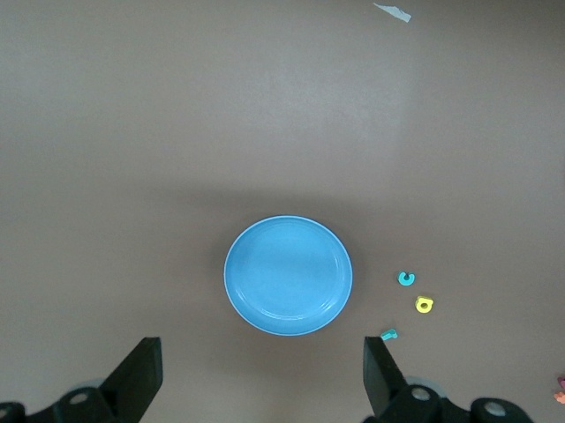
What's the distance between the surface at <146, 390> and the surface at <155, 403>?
583 millimeters
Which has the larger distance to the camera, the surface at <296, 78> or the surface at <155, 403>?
The surface at <155, 403>
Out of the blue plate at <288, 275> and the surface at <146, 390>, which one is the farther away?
The blue plate at <288, 275>
